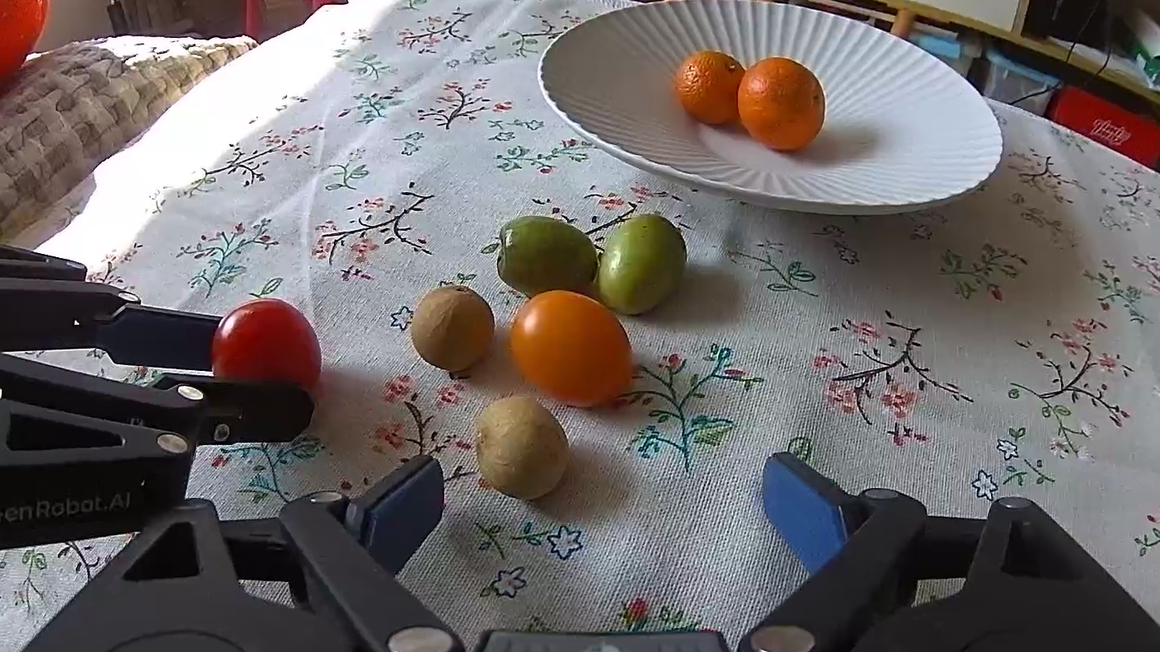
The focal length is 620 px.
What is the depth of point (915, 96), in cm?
26.2
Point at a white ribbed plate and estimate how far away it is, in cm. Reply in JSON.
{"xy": [909, 138], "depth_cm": 24.5}
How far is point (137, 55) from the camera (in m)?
0.34
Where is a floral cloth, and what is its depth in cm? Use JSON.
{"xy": [1056, 335], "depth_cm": 19.5}
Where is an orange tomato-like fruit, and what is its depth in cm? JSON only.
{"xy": [570, 346], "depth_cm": 16.7}
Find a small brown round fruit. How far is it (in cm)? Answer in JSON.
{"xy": [451, 331], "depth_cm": 17.8}
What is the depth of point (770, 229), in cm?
23.5
